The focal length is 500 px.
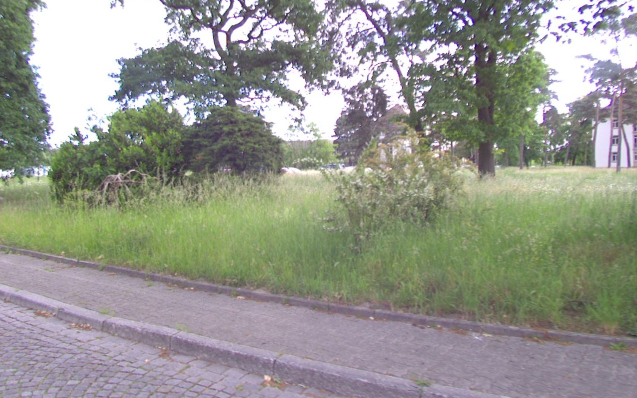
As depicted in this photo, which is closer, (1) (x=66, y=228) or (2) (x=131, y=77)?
(1) (x=66, y=228)

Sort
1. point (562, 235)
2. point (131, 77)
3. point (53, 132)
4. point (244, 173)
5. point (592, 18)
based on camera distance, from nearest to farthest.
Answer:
point (592, 18)
point (562, 235)
point (244, 173)
point (131, 77)
point (53, 132)

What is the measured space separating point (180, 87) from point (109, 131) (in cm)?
345

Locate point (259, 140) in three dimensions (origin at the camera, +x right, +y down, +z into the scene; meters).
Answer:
(-1.89, -1.81, 15.70)

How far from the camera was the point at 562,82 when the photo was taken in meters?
75.4

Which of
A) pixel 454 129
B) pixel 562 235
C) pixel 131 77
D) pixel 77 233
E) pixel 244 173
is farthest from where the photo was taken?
pixel 454 129

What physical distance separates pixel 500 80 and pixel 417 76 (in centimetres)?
499

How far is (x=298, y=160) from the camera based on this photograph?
7.50 metres

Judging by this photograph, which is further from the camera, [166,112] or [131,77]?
[131,77]

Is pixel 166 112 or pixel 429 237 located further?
pixel 166 112

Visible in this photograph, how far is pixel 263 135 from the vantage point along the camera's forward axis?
16.0 metres

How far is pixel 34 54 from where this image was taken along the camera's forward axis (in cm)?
1737

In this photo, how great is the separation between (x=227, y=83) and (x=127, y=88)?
448cm

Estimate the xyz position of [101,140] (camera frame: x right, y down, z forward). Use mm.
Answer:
(-6919, -1789, 15311)

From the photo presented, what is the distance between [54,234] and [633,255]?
27.8ft

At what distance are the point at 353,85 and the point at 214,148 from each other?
966 inches

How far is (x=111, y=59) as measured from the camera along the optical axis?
2600 cm

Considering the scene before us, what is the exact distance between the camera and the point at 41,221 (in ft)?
32.9

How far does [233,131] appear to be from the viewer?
50.9 ft

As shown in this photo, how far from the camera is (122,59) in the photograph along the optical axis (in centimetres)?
2662

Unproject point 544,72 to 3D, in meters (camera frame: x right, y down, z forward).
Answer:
(15.75, -8.64, 35.63)

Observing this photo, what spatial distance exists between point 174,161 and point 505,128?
2366 cm

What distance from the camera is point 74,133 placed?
16.6m
